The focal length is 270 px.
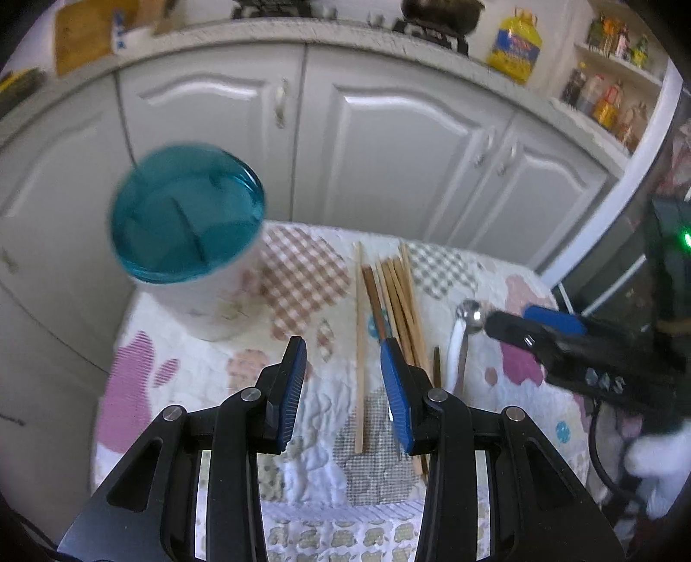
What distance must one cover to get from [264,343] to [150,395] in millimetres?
127

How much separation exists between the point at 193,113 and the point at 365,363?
22.92 inches

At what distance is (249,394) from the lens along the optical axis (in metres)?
0.08

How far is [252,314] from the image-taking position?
239 millimetres

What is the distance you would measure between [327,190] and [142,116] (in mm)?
507

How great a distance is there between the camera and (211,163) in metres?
0.19

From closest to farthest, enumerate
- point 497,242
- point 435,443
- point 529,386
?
1. point 435,443
2. point 529,386
3. point 497,242

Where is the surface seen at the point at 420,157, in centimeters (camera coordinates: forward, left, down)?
(52.3, -17.3, -27.7)

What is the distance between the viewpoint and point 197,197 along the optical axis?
198mm

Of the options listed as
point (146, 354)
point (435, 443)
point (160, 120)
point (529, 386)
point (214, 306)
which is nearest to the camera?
point (435, 443)

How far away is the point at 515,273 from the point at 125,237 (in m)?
0.48

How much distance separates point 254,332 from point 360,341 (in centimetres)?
10.2

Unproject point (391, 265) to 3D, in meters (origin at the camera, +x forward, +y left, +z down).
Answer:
(0.311, -0.058, -0.021)

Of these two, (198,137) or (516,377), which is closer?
(516,377)

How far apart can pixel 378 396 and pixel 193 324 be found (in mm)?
171

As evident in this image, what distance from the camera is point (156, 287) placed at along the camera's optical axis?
13.5 cm

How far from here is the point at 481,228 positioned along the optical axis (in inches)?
27.07

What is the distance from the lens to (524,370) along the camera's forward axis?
10.11 inches

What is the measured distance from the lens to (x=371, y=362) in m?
0.24

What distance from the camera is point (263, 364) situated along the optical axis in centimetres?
22.4

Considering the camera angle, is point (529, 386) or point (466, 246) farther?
point (466, 246)

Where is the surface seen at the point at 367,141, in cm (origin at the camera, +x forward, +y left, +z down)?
(49.9, -5.3, -29.6)

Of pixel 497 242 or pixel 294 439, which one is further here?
pixel 497 242
